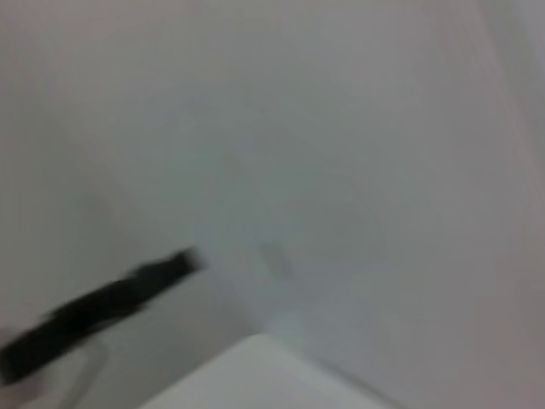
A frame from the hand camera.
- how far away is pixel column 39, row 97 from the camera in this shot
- about 100.3cm
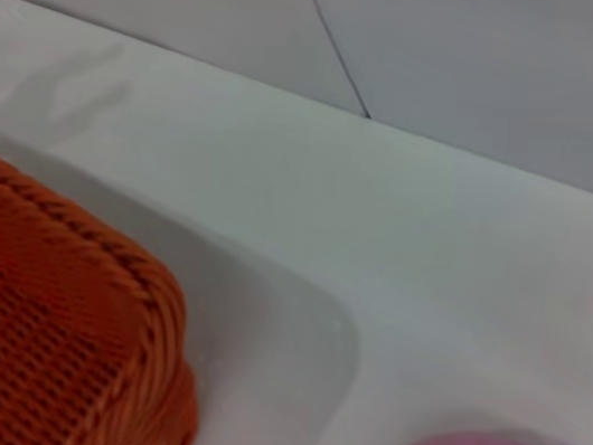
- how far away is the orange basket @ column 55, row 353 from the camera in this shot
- about 41.5cm
